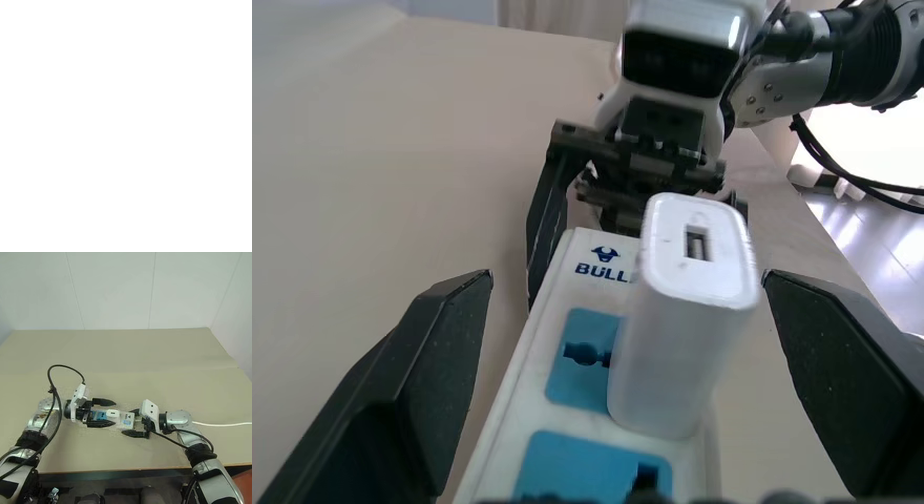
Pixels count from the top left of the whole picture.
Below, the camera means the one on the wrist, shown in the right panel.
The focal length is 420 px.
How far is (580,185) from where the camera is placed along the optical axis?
0.203 metres

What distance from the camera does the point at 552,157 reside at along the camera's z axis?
0.196 m

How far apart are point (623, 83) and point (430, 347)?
0.508ft

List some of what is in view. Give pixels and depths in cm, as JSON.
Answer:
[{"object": "white charger", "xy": [681, 316], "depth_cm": 8.8}]

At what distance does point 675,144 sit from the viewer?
0.178 metres

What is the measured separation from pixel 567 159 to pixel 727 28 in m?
0.085

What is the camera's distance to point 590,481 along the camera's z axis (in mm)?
103

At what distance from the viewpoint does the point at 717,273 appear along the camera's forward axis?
9.1 cm

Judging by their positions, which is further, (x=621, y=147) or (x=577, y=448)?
(x=621, y=147)

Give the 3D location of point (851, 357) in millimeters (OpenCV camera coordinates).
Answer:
(45, 18, 70)

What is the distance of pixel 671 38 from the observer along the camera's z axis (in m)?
0.145

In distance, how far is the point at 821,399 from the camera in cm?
7.9

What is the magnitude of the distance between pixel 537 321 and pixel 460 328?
6.0cm

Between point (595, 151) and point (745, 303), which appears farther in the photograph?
point (595, 151)

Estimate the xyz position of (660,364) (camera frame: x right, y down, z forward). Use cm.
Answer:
(1.7, 2.6, 9.8)

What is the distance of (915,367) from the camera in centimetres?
6.1

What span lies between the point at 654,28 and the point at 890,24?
0.634 ft

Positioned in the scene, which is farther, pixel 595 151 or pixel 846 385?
pixel 595 151
